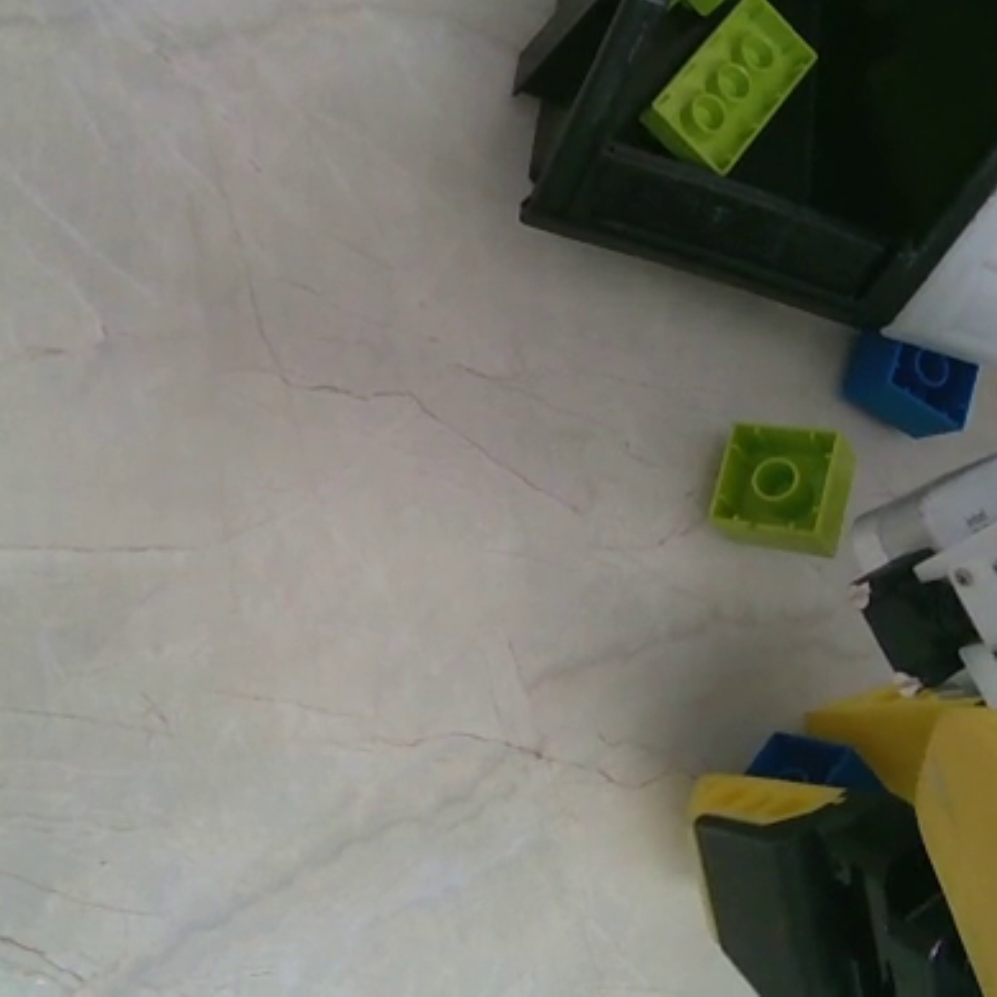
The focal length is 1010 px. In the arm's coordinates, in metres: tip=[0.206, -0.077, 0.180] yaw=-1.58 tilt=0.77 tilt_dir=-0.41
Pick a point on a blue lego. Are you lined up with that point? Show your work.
Blue lego: pixel (916, 389)
Spot straight below the gripper: (174, 688)
Offset right in the picture ~ 0.220 m
Offset up in the picture ~ 0.085 m
Picture right, in the arm's axes = (cos(yaw), sin(yaw)) = (cos(-1.58), sin(-1.58)) = (-0.009, -1.000)
Picture up, in the arm's axes = (-sin(yaw), cos(yaw)) = (1.000, -0.009)
Move = offset right * picture right + offset up * picture up = 0.220 * (-0.009, -1.000) + 0.085 * (1.000, -0.009) = (0.083, -0.221) m
Goal = tip + move = (0.206, -0.077) + (0.083, -0.221) = (0.289, -0.298) m
Length of the move = sqrt(0.083**2 + (-0.221)**2) = 0.236 m
Lined up (within 0.02 m)? 0.236 >= 0.02, so no
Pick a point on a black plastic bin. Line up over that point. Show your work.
Black plastic bin: pixel (870, 172)
Spot straight below the gripper: (174, 688)
Offset right in the picture ~ 0.199 m
Offset up in the picture ~ 0.149 m
Picture right, in the arm's axes = (cos(yaw), sin(yaw)) = (cos(-1.58), sin(-1.58)) = (-0.009, -1.000)
Picture up, in the arm's axes = (-sin(yaw), cos(yaw)) = (1.000, -0.009)
Move = offset right * picture right + offset up * picture up = 0.199 * (-0.009, -1.000) + 0.149 * (1.000, -0.009) = (0.147, -0.200) m
Goal = tip + move = (0.206, -0.077) + (0.147, -0.200) = (0.353, -0.277) m
Length of the move = sqrt(0.147**2 + (-0.200)**2) = 0.248 m
Lined up before moving (within 0.02 m)? 0.248 >= 0.02, so no
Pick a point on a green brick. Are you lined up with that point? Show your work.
Green brick: pixel (740, 77)
Spot straight below the gripper: (174, 688)
Offset right in the picture ~ 0.165 m
Offset up in the picture ~ 0.184 m
Picture right, in the arm's axes = (cos(yaw), sin(yaw)) = (cos(-1.58), sin(-1.58)) = (-0.009, -1.000)
Picture up, in the arm's axes = (-sin(yaw), cos(yaw)) = (1.000, -0.009)
Move = offset right * picture right + offset up * picture up = 0.165 * (-0.009, -1.000) + 0.184 * (1.000, -0.009) = (0.183, -0.167) m
Goal = tip + move = (0.206, -0.077) + (0.183, -0.167) = (0.389, -0.244) m
Length of the move = sqrt(0.183**2 + (-0.167)**2) = 0.248 m
Lined up (within 0.02 m)? 0.248 >= 0.02, so no
